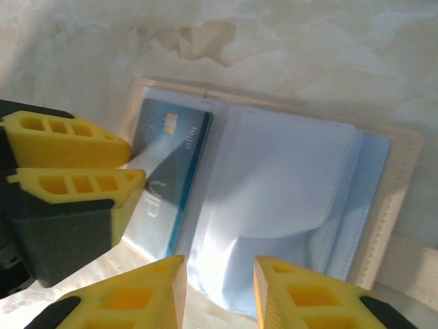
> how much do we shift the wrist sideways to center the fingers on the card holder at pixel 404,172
0.078 m to the right.
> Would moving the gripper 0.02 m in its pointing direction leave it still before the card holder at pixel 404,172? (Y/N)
Y.
